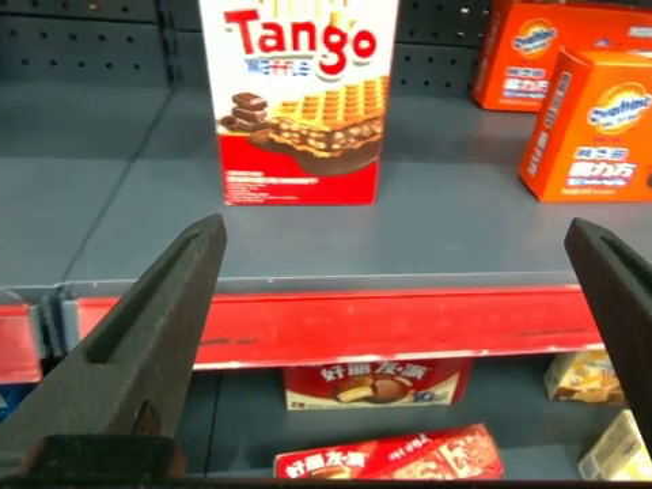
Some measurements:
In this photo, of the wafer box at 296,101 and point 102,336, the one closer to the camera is point 102,336.
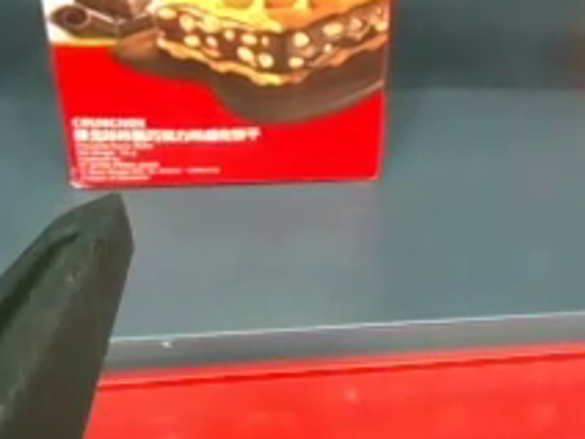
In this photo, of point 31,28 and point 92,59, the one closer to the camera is point 92,59.
